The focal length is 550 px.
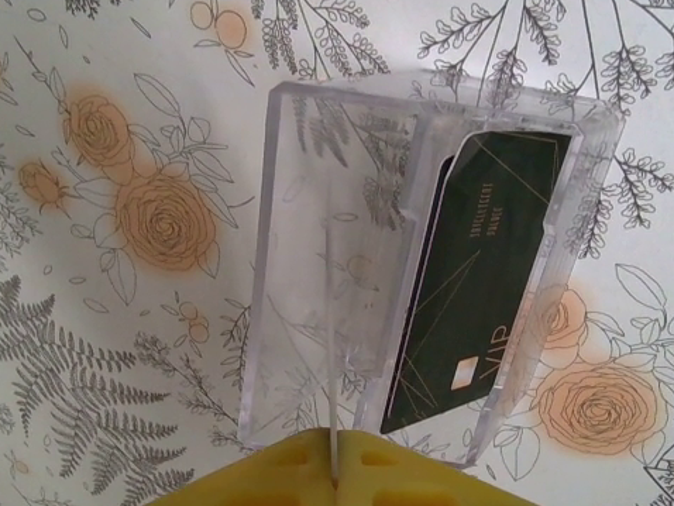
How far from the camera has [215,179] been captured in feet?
0.653

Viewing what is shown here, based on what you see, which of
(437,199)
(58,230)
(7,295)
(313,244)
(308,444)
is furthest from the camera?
(7,295)

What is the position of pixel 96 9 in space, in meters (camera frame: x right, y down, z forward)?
(-0.083, -0.084, 0.186)

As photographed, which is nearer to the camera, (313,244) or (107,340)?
(313,244)

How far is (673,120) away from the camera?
0.508ft

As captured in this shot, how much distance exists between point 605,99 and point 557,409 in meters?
0.108

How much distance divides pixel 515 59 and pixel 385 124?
0.042m

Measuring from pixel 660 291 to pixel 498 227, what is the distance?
72 mm

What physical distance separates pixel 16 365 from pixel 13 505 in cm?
10.8

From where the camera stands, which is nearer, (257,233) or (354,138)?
(354,138)

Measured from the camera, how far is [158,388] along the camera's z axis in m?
0.246

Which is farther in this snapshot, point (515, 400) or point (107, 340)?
point (107, 340)

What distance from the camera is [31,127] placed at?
211 millimetres

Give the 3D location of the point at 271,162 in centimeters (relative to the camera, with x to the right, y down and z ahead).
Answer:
(-2.3, -3.1, 19.0)

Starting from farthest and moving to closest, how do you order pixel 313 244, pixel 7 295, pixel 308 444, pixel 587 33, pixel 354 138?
pixel 7 295 > pixel 313 244 > pixel 354 138 > pixel 587 33 > pixel 308 444

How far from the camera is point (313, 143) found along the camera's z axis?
182 mm

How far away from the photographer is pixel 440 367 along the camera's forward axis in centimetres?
15.7

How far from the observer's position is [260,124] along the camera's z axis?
0.187 meters

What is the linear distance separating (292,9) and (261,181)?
0.187 ft

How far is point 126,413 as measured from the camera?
0.258m

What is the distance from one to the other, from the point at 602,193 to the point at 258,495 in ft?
0.463

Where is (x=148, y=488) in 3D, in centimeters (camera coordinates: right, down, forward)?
(-9.6, 12.0, 27.5)

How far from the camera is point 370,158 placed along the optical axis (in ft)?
0.586
